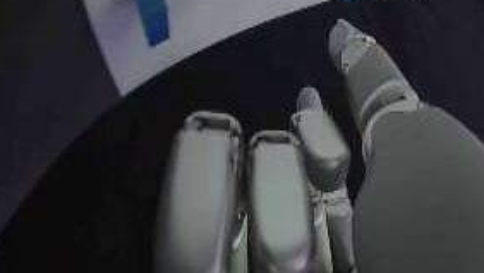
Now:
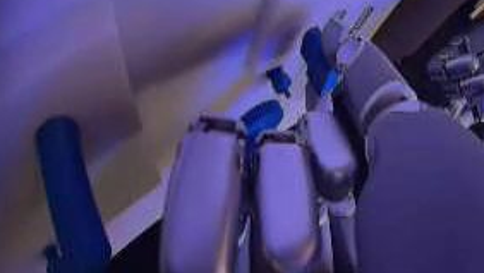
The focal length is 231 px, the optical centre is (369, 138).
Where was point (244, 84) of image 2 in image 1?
out of view
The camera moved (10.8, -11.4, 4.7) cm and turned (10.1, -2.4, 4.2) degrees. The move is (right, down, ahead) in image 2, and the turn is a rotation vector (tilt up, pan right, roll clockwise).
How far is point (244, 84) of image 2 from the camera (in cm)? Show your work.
Match in image 1: out of view, so can't triangulate
Estimated depth ≈ 13.8 cm
